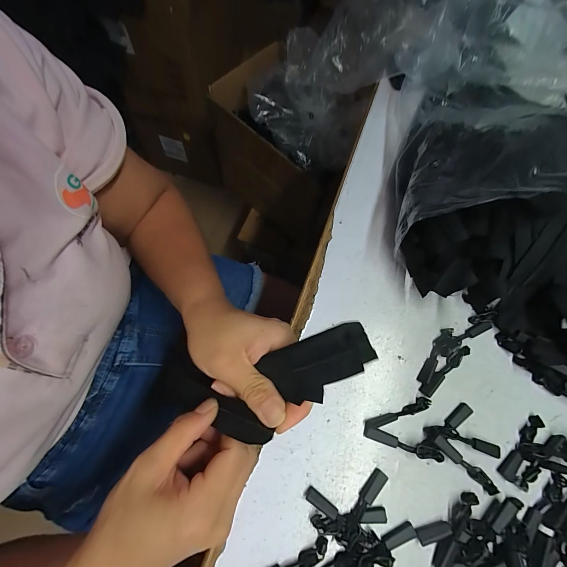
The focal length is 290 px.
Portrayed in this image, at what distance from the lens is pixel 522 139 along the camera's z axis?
24.4cm

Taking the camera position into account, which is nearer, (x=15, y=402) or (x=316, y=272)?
(x=15, y=402)

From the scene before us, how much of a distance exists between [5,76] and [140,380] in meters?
0.261

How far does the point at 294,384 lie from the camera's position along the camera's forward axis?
17.5 cm

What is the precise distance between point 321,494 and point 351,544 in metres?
0.033

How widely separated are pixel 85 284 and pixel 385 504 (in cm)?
27.1

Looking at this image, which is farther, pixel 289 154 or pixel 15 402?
pixel 289 154

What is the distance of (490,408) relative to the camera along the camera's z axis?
9.48 inches

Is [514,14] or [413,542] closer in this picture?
[413,542]

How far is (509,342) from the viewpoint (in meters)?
0.256

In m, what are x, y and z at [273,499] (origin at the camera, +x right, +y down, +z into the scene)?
(-0.007, 0.158, 0.209)

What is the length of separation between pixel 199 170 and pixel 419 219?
3.624ft

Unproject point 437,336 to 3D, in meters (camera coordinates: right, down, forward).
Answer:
(0.140, 0.048, 0.261)

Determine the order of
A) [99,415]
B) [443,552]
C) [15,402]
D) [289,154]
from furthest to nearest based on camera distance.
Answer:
[289,154] > [99,415] > [443,552] > [15,402]

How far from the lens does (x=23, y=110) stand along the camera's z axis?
0.169 metres

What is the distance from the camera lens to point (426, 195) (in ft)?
0.772

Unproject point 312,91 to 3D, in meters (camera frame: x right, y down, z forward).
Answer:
(0.063, -0.420, 0.627)

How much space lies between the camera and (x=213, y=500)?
0.160 metres

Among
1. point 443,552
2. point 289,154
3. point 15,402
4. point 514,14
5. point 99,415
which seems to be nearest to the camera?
point 15,402

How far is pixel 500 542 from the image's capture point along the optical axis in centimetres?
20.5

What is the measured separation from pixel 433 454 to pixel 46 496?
0.350 meters

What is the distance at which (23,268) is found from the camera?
173 mm

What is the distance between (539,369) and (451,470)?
0.377ft
